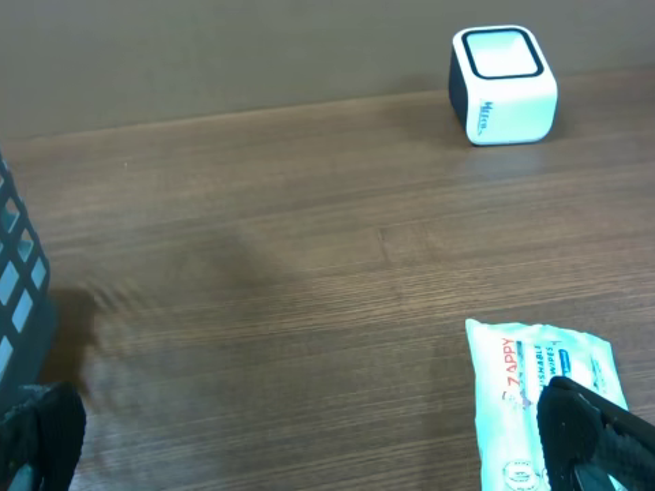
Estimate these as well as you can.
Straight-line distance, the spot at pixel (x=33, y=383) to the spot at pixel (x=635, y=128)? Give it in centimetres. 60 cm
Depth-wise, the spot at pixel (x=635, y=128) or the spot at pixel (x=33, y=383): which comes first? the spot at pixel (x=33, y=383)
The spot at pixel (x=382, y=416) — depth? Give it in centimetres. 25 cm
